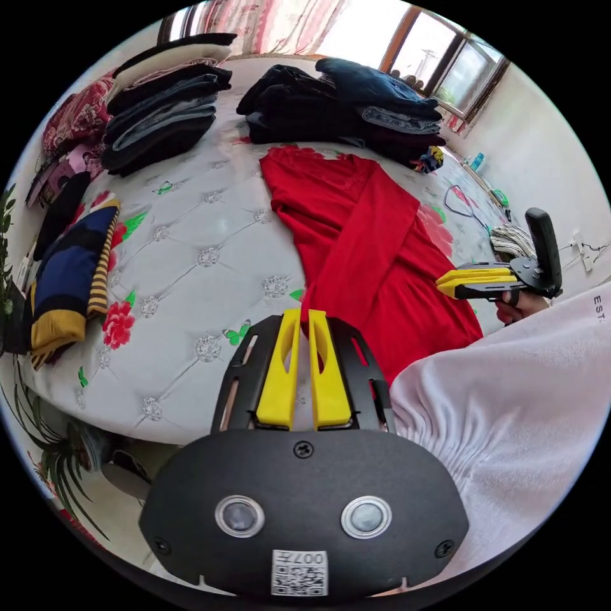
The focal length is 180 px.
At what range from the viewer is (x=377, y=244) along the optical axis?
1.035 ft

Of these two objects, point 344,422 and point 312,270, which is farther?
point 312,270

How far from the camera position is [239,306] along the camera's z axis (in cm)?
24.5

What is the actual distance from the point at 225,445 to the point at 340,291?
9.88 inches

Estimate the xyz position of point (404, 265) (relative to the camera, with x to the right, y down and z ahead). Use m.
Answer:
(0.193, -0.090, 0.319)

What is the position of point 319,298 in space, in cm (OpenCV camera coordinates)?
(1.8, -1.6, 25.2)

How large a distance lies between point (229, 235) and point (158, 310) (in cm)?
16.9

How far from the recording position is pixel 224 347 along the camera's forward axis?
22.1 centimetres

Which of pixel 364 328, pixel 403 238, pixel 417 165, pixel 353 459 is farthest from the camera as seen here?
pixel 417 165

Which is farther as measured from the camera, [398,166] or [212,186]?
[398,166]

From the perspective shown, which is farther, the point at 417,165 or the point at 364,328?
the point at 417,165

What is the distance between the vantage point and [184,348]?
0.210 m

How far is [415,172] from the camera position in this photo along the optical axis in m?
0.512

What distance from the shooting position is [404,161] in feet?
1.600

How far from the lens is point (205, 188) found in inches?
11.99

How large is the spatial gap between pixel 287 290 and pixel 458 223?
2.148 ft

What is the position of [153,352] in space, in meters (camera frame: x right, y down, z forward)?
(-0.222, 0.061, 0.198)

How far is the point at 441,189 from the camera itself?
52.2 cm

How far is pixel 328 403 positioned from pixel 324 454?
23 mm

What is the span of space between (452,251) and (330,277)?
39.0 cm

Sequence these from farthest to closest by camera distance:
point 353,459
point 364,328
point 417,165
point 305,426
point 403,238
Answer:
point 417,165 → point 403,238 → point 364,328 → point 305,426 → point 353,459

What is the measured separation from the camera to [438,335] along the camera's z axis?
28.0 cm

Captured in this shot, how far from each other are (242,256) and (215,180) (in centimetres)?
24.3
